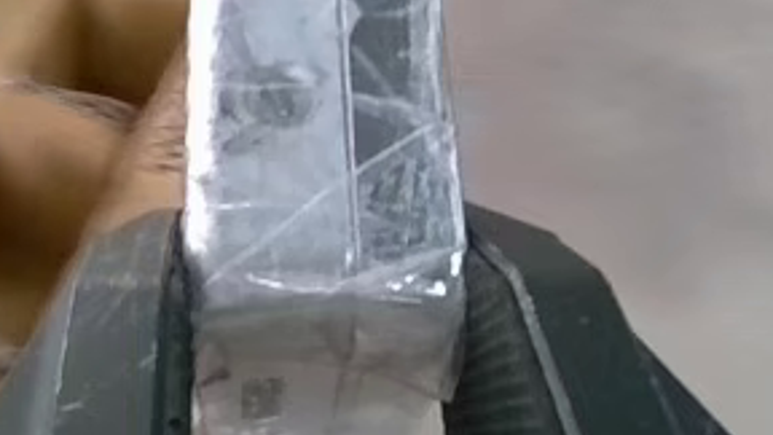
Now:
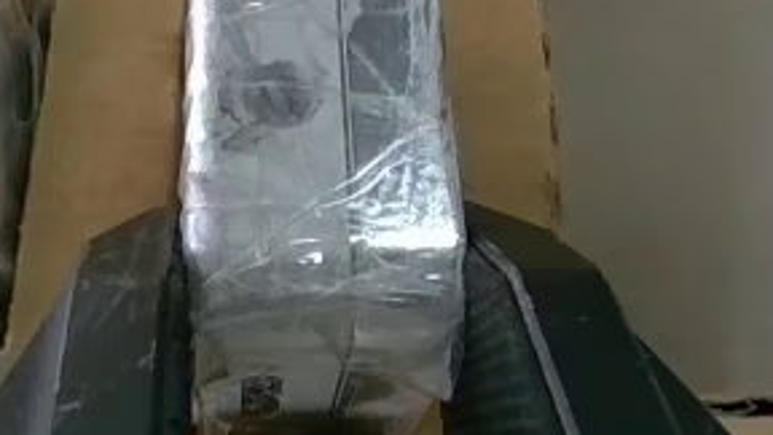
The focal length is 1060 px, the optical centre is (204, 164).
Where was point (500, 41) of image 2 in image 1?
out of view
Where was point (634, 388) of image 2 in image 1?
on the gripper
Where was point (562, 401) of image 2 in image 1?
on the gripper
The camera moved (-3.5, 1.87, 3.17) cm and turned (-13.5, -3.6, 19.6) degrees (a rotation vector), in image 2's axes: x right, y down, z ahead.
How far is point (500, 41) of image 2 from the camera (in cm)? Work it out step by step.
In image 1: out of view, so can't triangulate
Depth ≈ 12.2 cm
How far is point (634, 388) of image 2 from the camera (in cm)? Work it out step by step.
In image 1: it moves with the camera, so can't triangulate
Depth ≈ 6.7 cm
